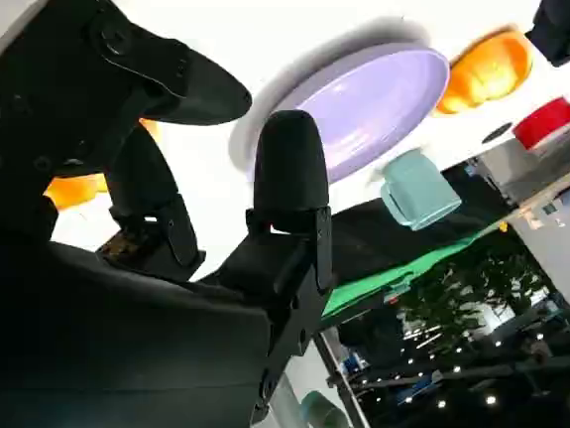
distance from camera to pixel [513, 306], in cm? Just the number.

410.5

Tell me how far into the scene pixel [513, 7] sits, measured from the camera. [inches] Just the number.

13.2

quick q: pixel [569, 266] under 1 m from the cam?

no

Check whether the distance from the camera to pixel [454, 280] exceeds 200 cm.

yes

